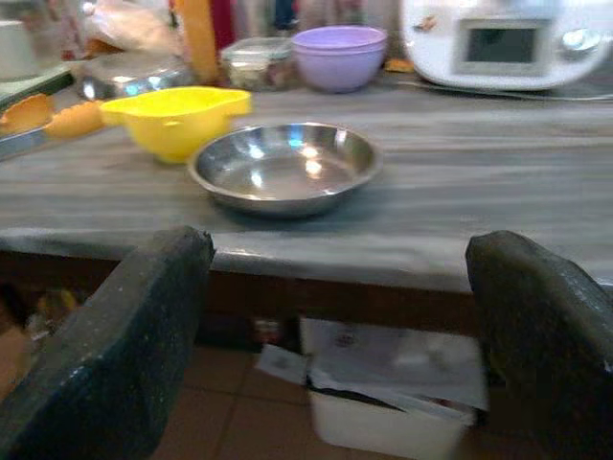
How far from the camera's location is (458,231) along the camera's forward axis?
11.65 inches

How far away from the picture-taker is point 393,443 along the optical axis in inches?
31.96

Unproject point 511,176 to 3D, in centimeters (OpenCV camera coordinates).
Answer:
(19.5, -4.5, 37.1)

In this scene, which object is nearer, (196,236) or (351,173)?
(196,236)

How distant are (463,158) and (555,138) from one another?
0.134m

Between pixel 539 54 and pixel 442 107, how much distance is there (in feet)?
0.474

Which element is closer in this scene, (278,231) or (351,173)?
(278,231)

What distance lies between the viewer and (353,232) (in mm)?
297

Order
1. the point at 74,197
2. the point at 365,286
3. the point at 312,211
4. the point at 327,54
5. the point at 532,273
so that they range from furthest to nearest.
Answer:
the point at 327,54, the point at 74,197, the point at 312,211, the point at 365,286, the point at 532,273

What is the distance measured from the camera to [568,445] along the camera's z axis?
0.214ft

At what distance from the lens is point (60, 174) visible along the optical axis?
0.394 meters

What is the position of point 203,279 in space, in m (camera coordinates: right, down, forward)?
(-0.025, 0.013, 0.094)

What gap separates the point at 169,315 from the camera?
7.2 centimetres

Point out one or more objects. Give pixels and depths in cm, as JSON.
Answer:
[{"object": "steel dish", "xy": [281, 167], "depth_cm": 36.5}]

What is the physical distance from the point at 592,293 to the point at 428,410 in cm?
70.6

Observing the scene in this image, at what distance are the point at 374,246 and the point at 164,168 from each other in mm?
238

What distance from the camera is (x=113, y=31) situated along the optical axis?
23.92 inches

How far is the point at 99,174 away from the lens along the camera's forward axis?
15.42 inches
